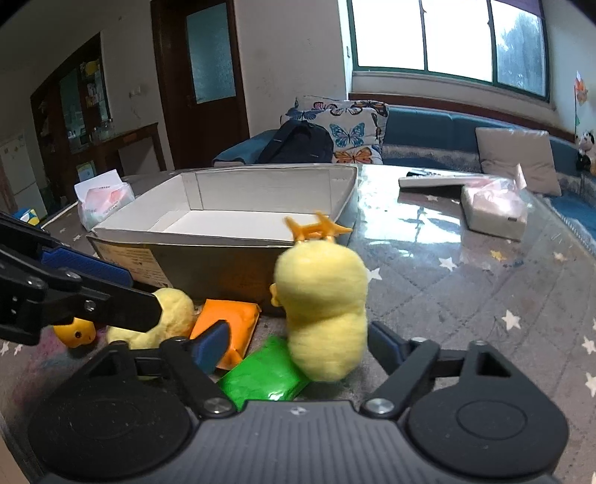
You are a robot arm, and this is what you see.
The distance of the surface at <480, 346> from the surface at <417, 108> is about 1.951 m.
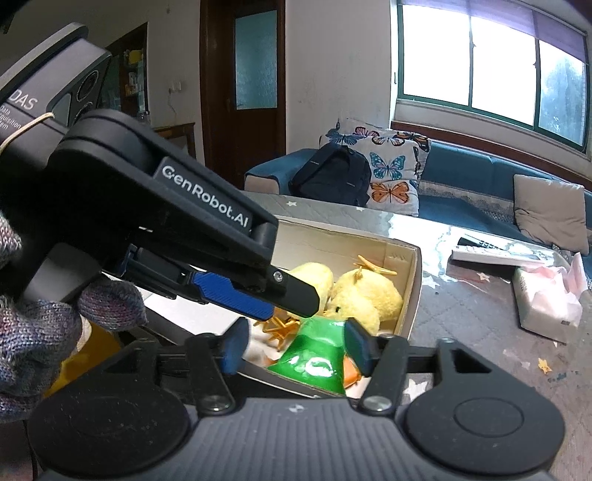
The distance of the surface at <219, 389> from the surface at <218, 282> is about 0.103 m.
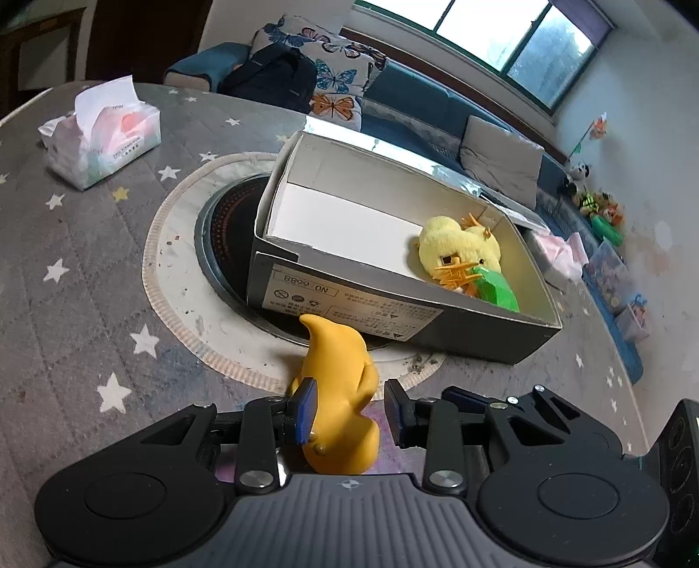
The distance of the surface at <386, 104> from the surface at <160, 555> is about 1.957 m.
